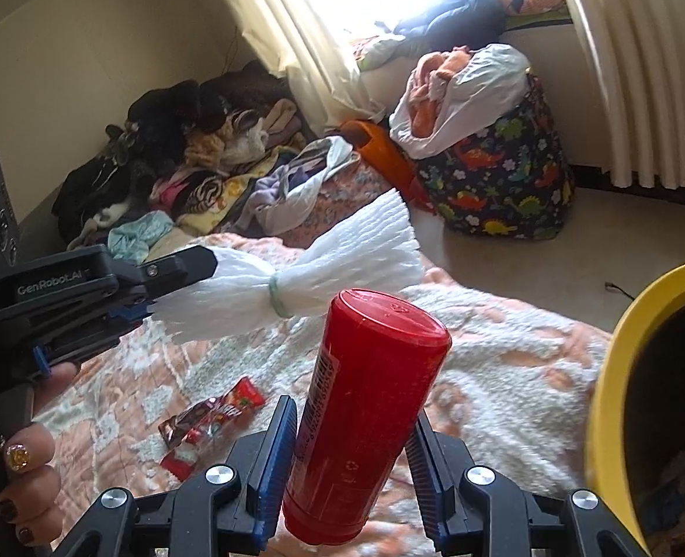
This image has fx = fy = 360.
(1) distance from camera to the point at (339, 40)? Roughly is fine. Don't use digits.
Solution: One hundred thirty-nine centimetres
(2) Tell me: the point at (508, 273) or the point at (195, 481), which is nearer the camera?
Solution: The point at (195, 481)
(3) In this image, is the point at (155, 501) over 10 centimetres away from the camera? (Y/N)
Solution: N
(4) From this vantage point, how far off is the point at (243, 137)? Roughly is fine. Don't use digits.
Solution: One hundred fifty-eight centimetres
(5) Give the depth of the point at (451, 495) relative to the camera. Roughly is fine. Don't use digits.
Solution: Seven centimetres
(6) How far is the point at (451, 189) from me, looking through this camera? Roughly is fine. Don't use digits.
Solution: One hundred nine centimetres
